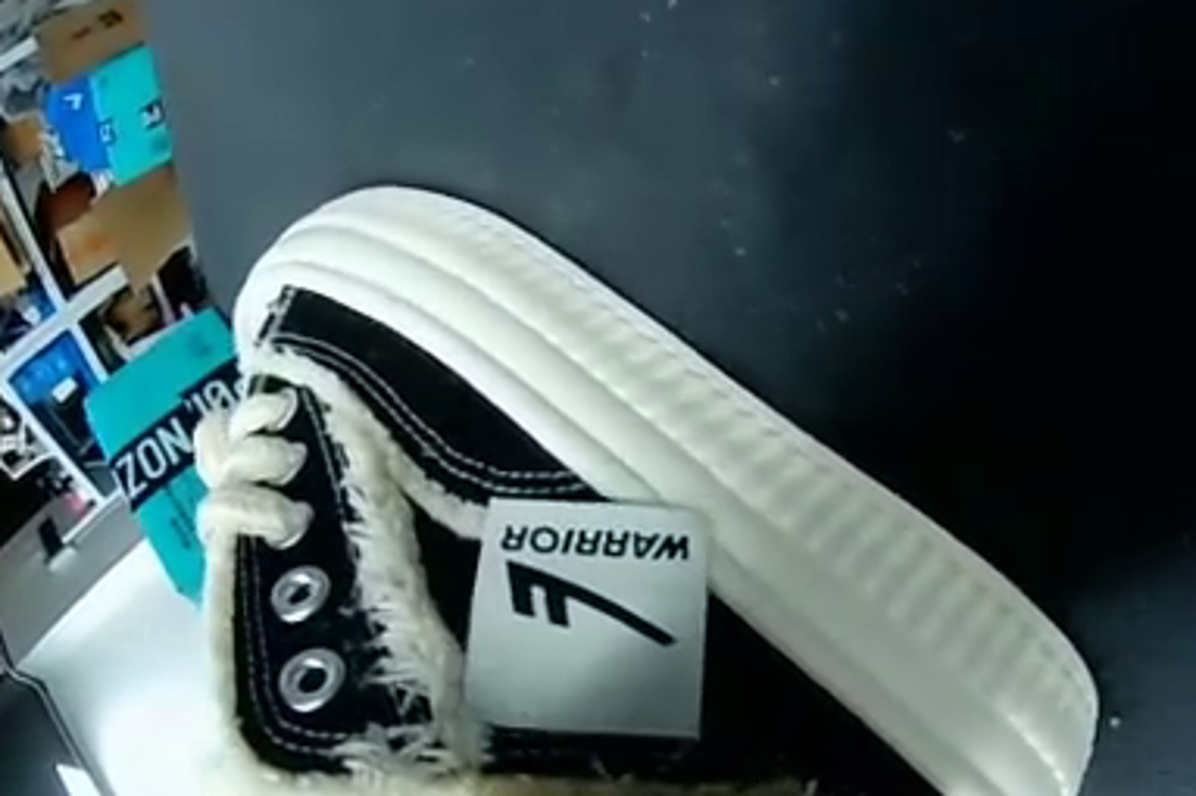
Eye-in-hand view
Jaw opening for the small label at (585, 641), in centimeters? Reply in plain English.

To grasp the small label at (585, 641), the gripper must open about 3.5 centimeters.

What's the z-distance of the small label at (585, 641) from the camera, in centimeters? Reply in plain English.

The camera is separated from the small label at (585, 641) by 9.5 centimeters.

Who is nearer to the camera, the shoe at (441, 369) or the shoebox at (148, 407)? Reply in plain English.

In this photo, of the shoe at (441, 369) and the shoebox at (148, 407), the one closer to the camera is the shoe.

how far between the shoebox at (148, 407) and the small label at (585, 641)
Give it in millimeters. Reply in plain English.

As the crow flies, the shoebox at (148, 407) to the small label at (585, 641) is 484 millimeters.

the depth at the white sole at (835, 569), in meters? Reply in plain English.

From the viewpoint of this photo, the white sole at (835, 569) is 0.101 meters away.

